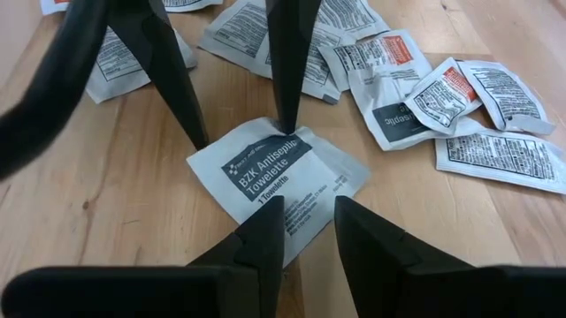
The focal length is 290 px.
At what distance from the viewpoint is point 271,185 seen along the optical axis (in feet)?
0.384

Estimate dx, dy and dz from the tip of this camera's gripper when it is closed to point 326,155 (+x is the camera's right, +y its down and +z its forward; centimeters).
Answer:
(0.9, -2.2, 1.9)

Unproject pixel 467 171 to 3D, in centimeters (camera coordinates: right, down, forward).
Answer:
(8.4, 0.5, 13.0)

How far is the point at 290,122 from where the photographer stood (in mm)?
123

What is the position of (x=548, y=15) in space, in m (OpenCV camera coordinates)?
(0.192, -0.106, 0.206)

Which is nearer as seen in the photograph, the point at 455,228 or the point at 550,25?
the point at 455,228

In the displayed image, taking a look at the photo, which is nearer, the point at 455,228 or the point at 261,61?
the point at 455,228

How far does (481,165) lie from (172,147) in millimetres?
141

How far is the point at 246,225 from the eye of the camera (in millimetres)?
79

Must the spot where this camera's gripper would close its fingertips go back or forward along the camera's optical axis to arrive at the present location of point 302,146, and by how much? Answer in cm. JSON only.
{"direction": "forward", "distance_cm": 1.8}

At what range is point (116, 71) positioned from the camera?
0.458 ft

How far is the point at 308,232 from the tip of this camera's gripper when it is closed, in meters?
0.009

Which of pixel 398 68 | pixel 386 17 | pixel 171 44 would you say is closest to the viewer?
pixel 171 44

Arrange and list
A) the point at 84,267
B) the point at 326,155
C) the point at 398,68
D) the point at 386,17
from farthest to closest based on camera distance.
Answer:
1. the point at 386,17
2. the point at 398,68
3. the point at 326,155
4. the point at 84,267

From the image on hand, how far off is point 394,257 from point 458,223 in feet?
0.244

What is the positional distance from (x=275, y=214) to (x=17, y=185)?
0.103 metres

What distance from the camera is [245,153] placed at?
12.2 cm

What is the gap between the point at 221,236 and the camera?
107 millimetres

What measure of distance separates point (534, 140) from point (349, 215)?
12.1 centimetres

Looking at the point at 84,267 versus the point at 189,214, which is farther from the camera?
the point at 189,214

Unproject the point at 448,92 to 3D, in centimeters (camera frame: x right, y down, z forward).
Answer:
(8.7, -3.7, 15.0)

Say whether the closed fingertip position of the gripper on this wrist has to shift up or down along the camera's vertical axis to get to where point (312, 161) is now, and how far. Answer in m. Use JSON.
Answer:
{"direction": "up", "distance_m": 0.019}

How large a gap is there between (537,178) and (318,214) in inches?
4.15

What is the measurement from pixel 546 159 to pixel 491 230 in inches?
2.07

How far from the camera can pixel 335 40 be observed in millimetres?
165

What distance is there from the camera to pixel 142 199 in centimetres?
11.2

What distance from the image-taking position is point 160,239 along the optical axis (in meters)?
0.105
